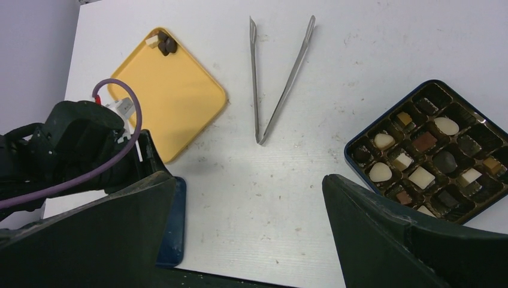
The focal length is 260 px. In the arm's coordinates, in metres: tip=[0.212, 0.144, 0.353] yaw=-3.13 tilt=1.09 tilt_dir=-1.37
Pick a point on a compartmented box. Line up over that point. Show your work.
Compartmented box: at (428, 155)
Going straight down, the gripper lands at: (314, 188)
Gap right in the image ≈ 0.175 m
Gap up in the image ≈ 0.046 m
Image right, in the arm's axes = (cos(yaw), sin(yaw)) = (cos(-3.13), sin(-3.13)) = (-1.000, -0.012)
Image up, in the arm's axes = (-sin(yaw), cos(yaw)) = (0.012, -1.000)
Move = gap right * image right + gap up * image up = 0.175 * (-1.000, -0.012) + 0.046 * (0.012, -1.000) = (-0.174, -0.048) m
New position = tip + move = (0.212, 0.144) + (-0.174, -0.048) = (0.038, 0.096) m
Length of the move = sqrt((-0.174)^2 + (-0.048)^2) = 0.180 m
Lined up already (within 0.02 m)? 0.180 >= 0.02, so no
